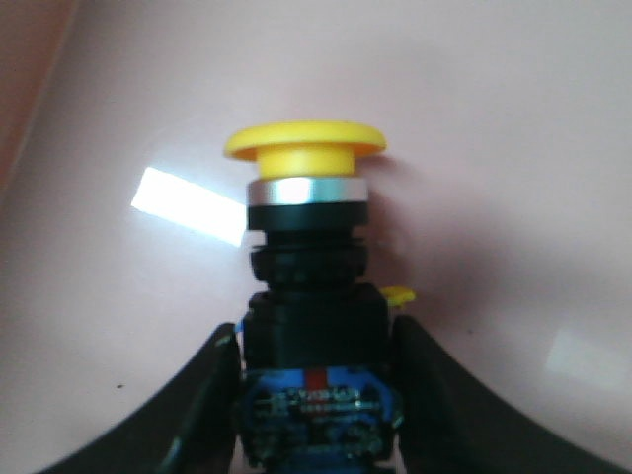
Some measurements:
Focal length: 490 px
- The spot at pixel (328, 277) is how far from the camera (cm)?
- 9.8 cm
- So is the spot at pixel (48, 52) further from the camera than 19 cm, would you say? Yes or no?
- No
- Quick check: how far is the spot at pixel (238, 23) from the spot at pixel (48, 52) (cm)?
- 5.2 cm
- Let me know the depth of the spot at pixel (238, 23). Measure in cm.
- 14.3 cm
